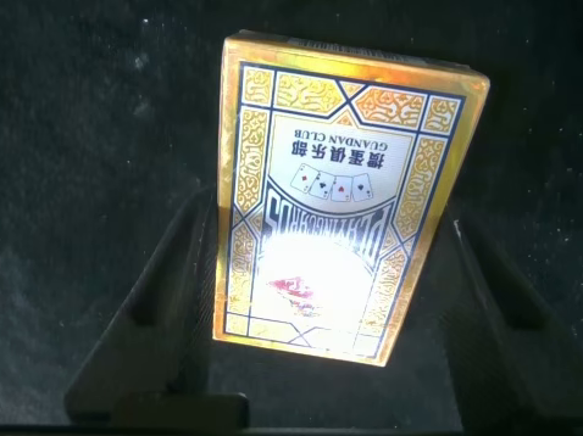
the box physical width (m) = 0.063
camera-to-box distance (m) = 0.100
